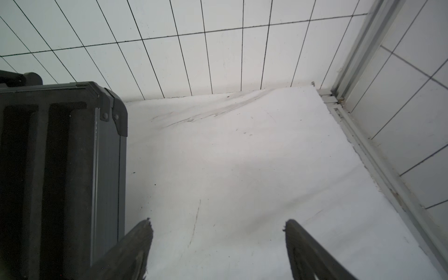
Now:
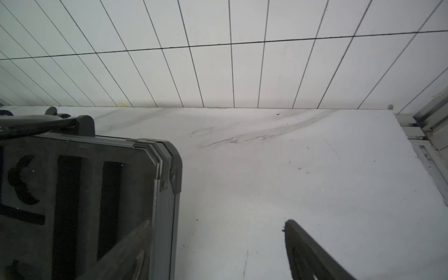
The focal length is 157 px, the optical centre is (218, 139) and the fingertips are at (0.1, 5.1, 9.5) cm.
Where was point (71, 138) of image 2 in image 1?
[17, 89]
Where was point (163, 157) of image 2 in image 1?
[105, 93]
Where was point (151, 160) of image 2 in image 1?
[92, 95]
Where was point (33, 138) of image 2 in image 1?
out of view
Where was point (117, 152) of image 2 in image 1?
[61, 94]
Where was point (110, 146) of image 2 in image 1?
[54, 90]
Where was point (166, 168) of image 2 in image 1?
[107, 104]
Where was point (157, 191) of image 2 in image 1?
[97, 118]
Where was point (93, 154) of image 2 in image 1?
[39, 100]
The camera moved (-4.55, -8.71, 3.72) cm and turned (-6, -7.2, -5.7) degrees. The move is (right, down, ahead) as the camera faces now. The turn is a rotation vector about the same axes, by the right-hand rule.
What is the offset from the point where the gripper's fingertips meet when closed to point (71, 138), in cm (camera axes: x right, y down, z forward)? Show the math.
In image 1: (17, 89)
Lens distortion: small
Without the rotation = (17, 89) rotated by (6, 7.2, 5.7) degrees = (61, 61)
Disparity in y = 61 - 138 = -77 px
Pixels from centre = 61 - 139 = -78 px
Depth = (focal length × move down - pixels from centre × move ahead) / disparity = (157 × (-8.71) - (-78) × 3.72) / (-77) = (-1367.47 - (-290.16)) / (-77) = -1077.31 / (-77) = 14.0 cm
Right of the camera = (x - centre x) × depth / focal length = (71 - 218) × 14.0 / 157 = -13.1 cm
Down from the camera = (y - centre y) × depth / focal length = (138 - 139) × 14.0 / 157 = -0.1 cm
From the fingertips = (right, down, depth) - fingertips = (-13.1, -0.1, 14.0) - (0.1, 5.1, 9.5) = (-13.2, -5.2, 4.5) cm
If I closed now, would that point be between the fingertips? no
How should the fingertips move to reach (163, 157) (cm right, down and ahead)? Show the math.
In image 1: (105, 93)
Lens distortion: small
Without the rotation = (105, 93) rotated by (6, 7.2, 5.7) degrees = (134, 69)
Disparity in y = 69 - 157 = -88 px
Pixels from centre = 69 - 139 = -70 px
Depth = (focal length × move down - pixels from centre × move ahead) / disparity = (157 × (-8.71) - (-70) × 3.72) / (-88) = (-1367.47 - (-260.4)) / (-88) = -1107.07 / (-88) = 12.6 cm
Right of the camera = (x - centre x) × depth / focal length = (163 - 218) × 12.6 / 157 = -4.4 cm
Down from the camera = (y - centre y) × depth / focal length = (157 - 139) × 12.6 / 157 = 1.4 cm
From the fingertips = (right, down, depth) - fingertips = (-4.4, 1.4, 12.6) - (0.1, 5.1, 9.5) = (-4.5, -3.7, 3.1) cm
If I closed now, would that point be between the fingertips? no
